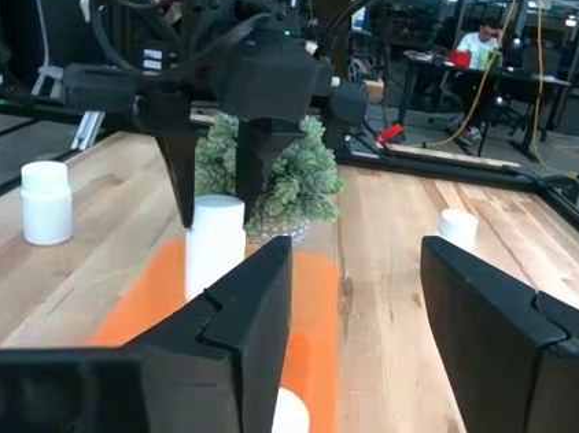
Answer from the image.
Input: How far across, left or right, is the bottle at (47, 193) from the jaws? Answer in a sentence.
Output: The left-right offset of the bottle at (47, 193) with respect to the end effector is 25.6 centimeters to the left.
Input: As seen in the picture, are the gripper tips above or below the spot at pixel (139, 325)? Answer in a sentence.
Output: In the picture, the gripper tips are above the spot at pixel (139, 325).
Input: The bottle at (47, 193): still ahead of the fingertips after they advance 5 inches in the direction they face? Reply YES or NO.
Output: YES.
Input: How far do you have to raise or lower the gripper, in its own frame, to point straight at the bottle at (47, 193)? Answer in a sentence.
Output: For the arm to point straight at the bottle at (47, 193), its up/down shift in the tool frame is 9.0 centimeters down.
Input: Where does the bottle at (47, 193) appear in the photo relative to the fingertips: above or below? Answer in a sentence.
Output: In the photo, the bottle at (47, 193) is above the fingertips.
